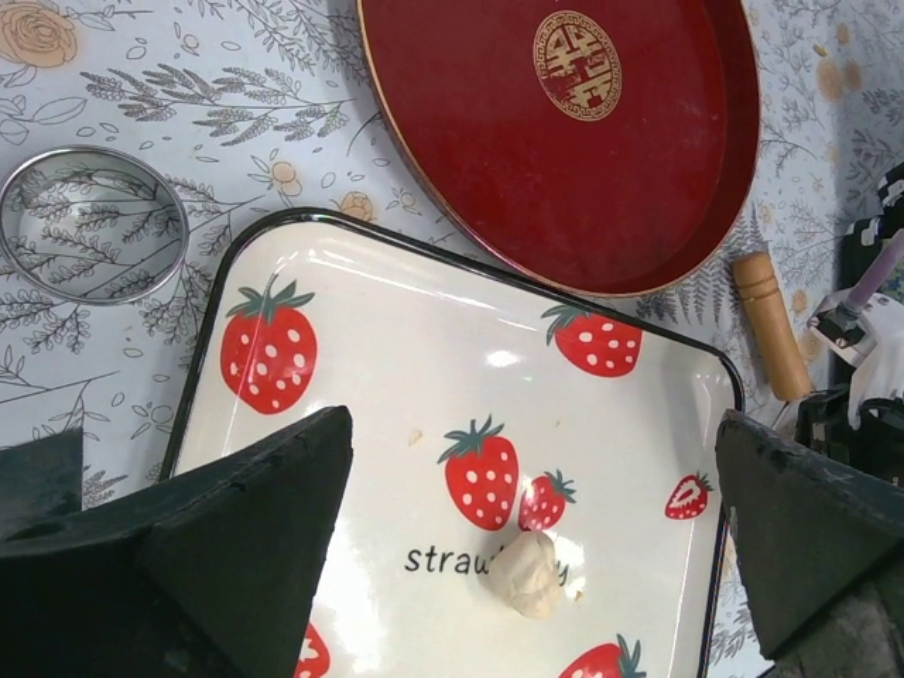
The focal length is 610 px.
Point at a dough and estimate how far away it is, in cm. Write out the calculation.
Position in the image: (523, 575)
Opposite edges: (506, 603), (554, 555)
Size in pixels = √((554 - 506)² + (603 - 555)²) = 68 px
Real size ≈ 3.8 cm
Depth = focal length · real size / size in pixels = 610 · 3.8 / 68 = 34.1 cm
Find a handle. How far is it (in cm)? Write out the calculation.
Position in the image: (756, 281)
Opposite edges: (747, 256), (794, 398)
Size in pixels = √((794 - 747)² + (398 - 256)²) = 150 px
Real size ≈ 11.4 cm
Depth = focal length · real size / size in pixels = 610 · 11.4 / 150 = 46.4 cm
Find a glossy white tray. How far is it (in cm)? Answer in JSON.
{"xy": [435, 345], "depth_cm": 33.1}
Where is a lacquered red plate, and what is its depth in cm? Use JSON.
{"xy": [569, 106], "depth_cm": 38.5}
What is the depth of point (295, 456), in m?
0.12
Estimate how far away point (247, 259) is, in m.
0.28
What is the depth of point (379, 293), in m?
0.32
